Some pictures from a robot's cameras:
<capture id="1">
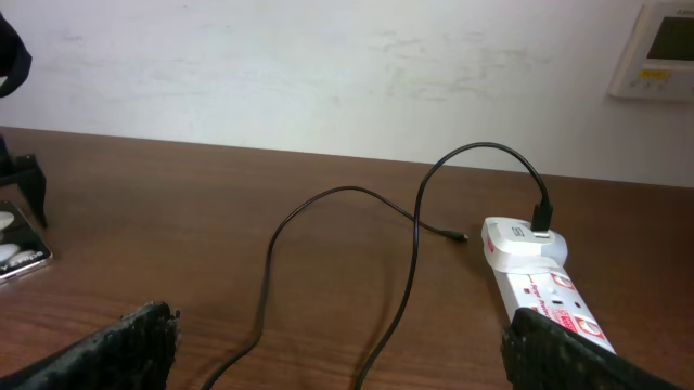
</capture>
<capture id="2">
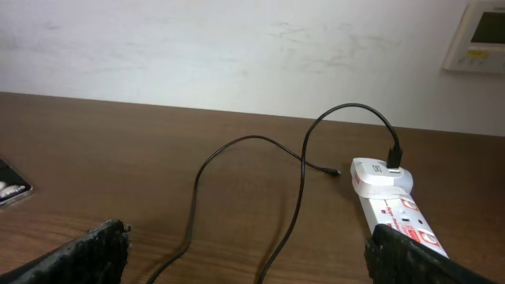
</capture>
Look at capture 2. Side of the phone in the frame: left.
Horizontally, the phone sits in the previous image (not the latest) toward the left.
